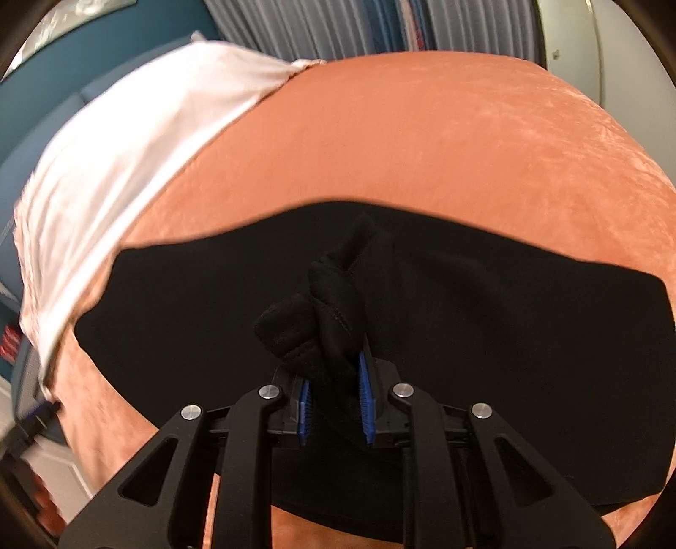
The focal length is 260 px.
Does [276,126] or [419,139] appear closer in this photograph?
[419,139]

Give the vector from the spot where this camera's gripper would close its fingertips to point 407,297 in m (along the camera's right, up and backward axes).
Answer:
(0.046, 0.021, -0.039)

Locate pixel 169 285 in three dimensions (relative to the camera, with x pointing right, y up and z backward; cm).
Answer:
(-17.7, -1.2, -23.8)

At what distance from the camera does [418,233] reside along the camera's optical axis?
0.196m

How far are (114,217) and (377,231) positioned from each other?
0.610 m

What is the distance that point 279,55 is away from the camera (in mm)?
1440

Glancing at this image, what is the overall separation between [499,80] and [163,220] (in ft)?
2.839

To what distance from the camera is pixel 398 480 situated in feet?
0.344

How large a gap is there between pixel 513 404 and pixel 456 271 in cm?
9.6

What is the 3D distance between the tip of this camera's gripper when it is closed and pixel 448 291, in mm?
85

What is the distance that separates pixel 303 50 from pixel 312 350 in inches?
83.26

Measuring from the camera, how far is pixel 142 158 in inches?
18.64

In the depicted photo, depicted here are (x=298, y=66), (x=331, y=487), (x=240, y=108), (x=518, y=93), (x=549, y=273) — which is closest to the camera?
(x=331, y=487)

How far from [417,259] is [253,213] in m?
0.209

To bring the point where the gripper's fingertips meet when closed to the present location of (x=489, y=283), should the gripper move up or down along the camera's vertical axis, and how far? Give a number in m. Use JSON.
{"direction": "up", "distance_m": 0.030}

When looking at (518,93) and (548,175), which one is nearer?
(548,175)

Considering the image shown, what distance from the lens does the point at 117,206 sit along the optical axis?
1.451 ft

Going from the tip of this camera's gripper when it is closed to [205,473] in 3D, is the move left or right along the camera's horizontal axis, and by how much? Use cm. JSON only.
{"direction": "left", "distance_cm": 3.9}

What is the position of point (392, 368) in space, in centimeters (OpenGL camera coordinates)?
(2.3, -3.7, -9.7)

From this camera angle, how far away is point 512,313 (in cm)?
13.8

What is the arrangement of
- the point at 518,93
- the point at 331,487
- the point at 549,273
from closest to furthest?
the point at 331,487 → the point at 549,273 → the point at 518,93

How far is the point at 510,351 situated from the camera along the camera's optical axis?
0.126 meters

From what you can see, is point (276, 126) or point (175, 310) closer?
point (175, 310)

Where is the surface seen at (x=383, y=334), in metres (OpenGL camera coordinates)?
(0.030, -0.037, -0.155)

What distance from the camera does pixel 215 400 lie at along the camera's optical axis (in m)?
0.156

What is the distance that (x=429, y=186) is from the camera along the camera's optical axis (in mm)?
248

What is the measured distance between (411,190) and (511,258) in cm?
12.7
